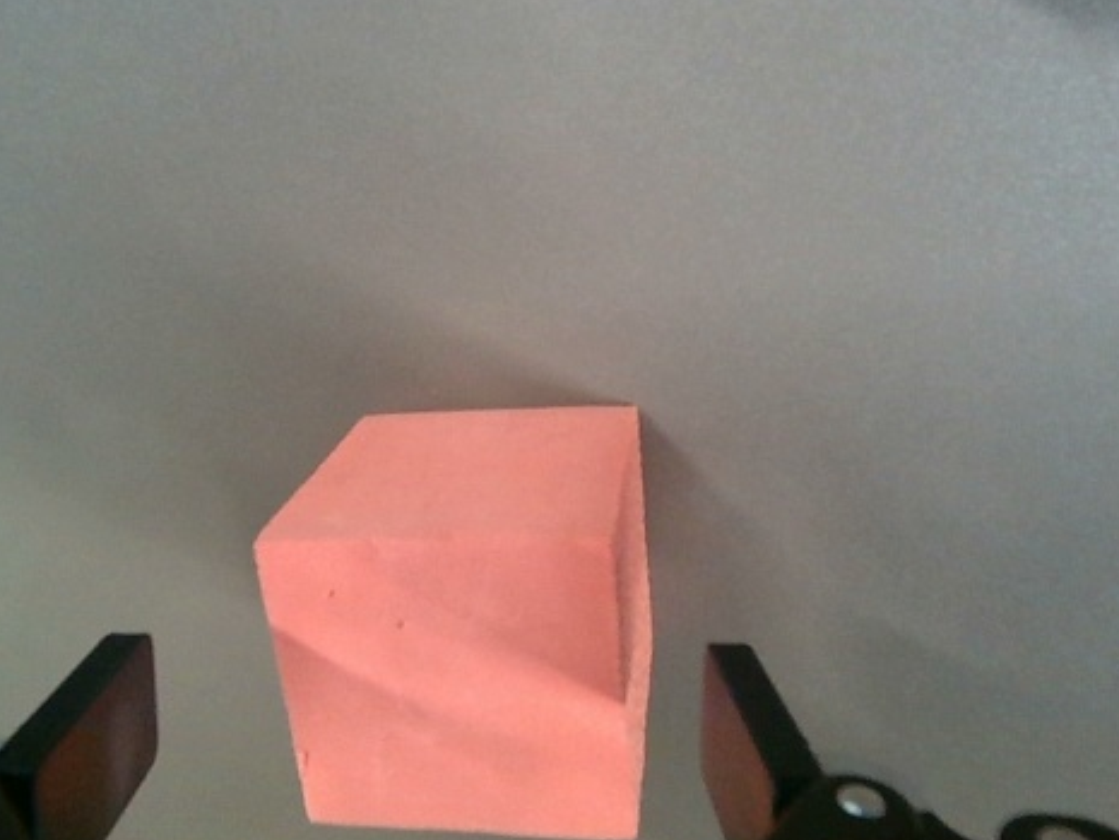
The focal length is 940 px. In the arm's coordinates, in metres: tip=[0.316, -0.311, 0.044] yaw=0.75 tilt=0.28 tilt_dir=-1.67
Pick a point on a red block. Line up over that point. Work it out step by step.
Red block: pixel (451, 574)
Where the gripper would land: (430, 690)
Error right in the picture ≈ 0.006 m
Error up in the picture ≈ 0.027 m
Picture right, in the arm's axes = (cos(yaw), sin(yaw)) = (cos(0.75), sin(0.75)) = (0.732, 0.682)
Picture up, in the arm's axes = (-sin(yaw), cos(yaw)) = (-0.682, 0.732)
Move = error right * picture right + error up * picture up = 0.006 * (0.732, 0.682) + 0.027 * (-0.682, 0.732) = (-0.014, 0.024) m
Goal = tip + move = (0.316, -0.311) + (-0.014, 0.024) = (0.302, -0.287) m
Distance to move = sqrt((-0.014)^2 + 0.024^2) = 0.028 m
Already lined up (within 0.02 m)? 0.028 >= 0.02, so no
